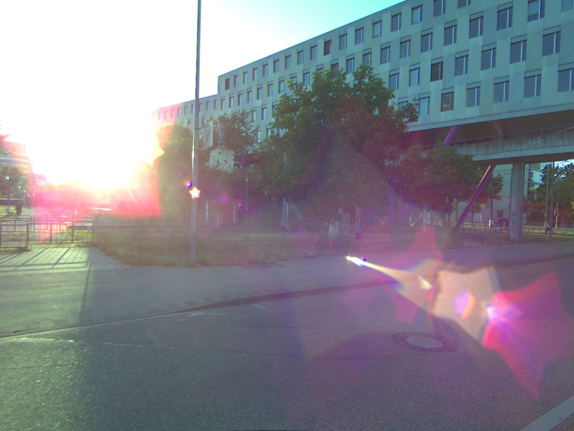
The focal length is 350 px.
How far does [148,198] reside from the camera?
1563 inches

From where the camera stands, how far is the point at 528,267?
11583 mm

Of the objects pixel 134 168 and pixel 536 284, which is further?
pixel 134 168

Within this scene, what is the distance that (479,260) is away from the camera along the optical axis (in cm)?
1209

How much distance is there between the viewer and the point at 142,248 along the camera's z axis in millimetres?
11730

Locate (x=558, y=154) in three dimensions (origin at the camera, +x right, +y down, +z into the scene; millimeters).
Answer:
(19264, -4136, 25942)

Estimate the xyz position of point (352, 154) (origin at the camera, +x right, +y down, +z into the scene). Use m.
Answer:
(2.72, -2.42, 14.81)

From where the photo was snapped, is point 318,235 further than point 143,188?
No

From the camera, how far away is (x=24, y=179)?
71101 millimetres

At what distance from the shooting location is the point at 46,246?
36.8 feet

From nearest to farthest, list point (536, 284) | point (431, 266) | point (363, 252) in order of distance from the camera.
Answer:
point (536, 284), point (431, 266), point (363, 252)

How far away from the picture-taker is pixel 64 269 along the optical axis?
732 centimetres

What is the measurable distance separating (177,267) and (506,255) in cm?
1292

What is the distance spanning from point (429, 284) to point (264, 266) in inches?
153

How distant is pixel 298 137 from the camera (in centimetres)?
1415

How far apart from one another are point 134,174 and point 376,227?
2405cm

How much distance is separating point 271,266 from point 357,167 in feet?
23.5

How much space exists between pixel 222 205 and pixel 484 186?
1904 inches

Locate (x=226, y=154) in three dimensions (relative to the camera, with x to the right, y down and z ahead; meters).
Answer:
(-7.96, -7.68, 46.05)

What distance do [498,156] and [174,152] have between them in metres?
42.3

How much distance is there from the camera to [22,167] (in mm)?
72098

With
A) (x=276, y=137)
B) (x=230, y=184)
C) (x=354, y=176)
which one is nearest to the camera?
(x=354, y=176)
